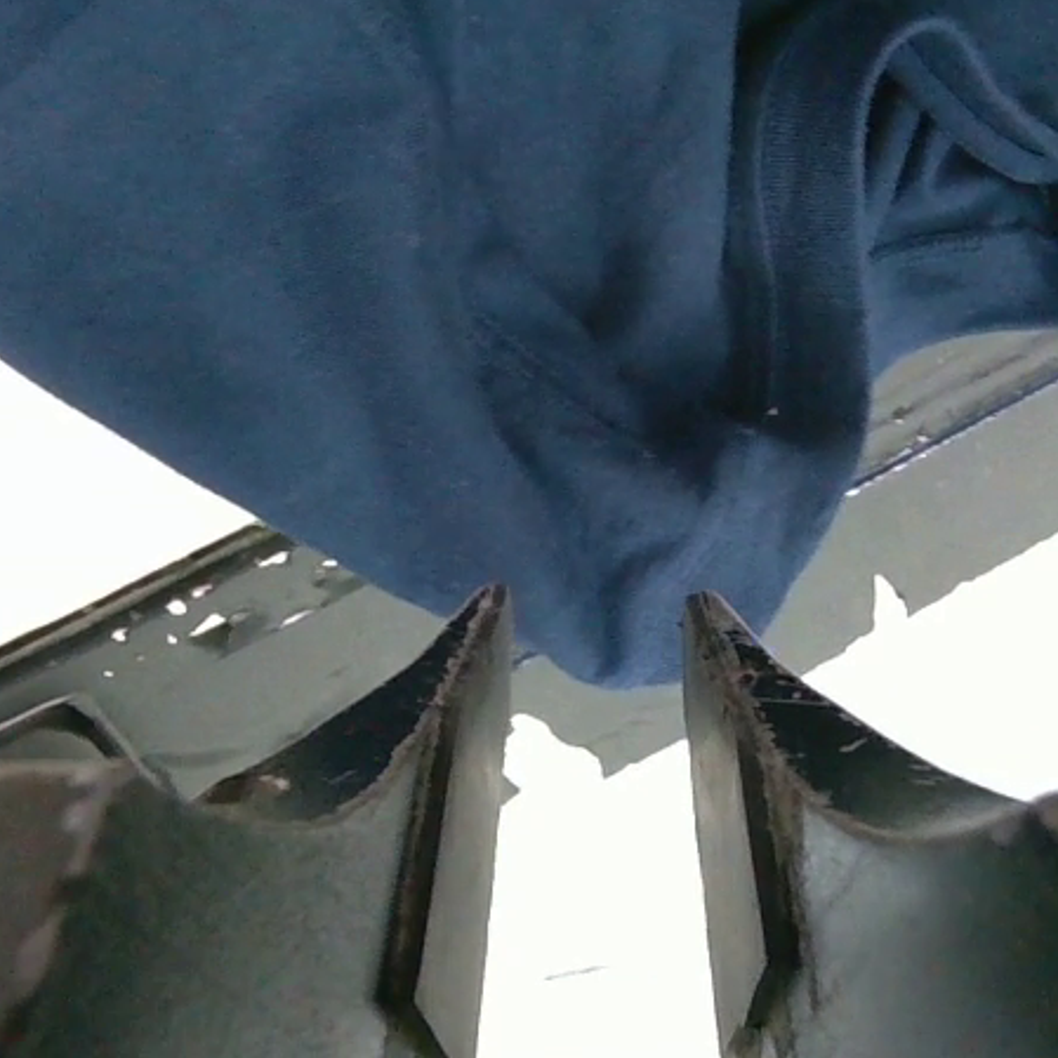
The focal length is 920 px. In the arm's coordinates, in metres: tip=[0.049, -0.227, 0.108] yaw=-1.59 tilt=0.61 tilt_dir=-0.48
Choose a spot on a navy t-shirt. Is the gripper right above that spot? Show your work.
Navy t-shirt: pixel (505, 258)
Spot straight below the gripper: (552, 543)
Error right in the picture ≈ 0.000 m
Error up in the picture ≈ 0.051 m
Picture right, in the arm's axes = (cos(yaw), sin(yaw)) = (cos(-1.59), sin(-1.59)) = (-0.019, -1.000)
Picture up, in the arm's axes = (-sin(yaw), cos(yaw)) = (1.000, -0.019)
Move = error right · picture right + error up · picture up = 0.000 · (-0.019, -1.000) + 0.051 · (1.000, -0.019) = (0.051, -0.001) m
New position = tip + move = (0.049, -0.227) + (0.051, -0.001) = (0.100, -0.228) m
Length of the move = √(0.051² + (-0.001)²) = 0.051 m
Lined up (within 0.02 m)? 0.051 ≥ 0.02, so no
